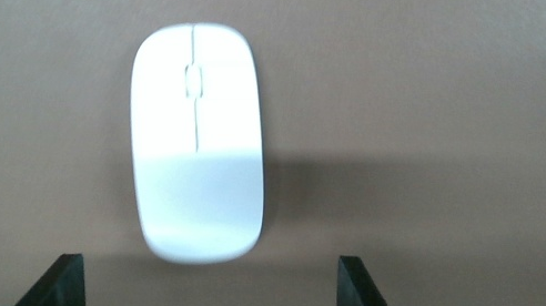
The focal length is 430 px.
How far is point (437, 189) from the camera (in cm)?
22.2
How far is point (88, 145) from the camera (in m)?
0.212
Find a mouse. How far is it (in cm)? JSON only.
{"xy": [194, 101], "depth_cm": 19.3}
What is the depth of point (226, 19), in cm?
21.3
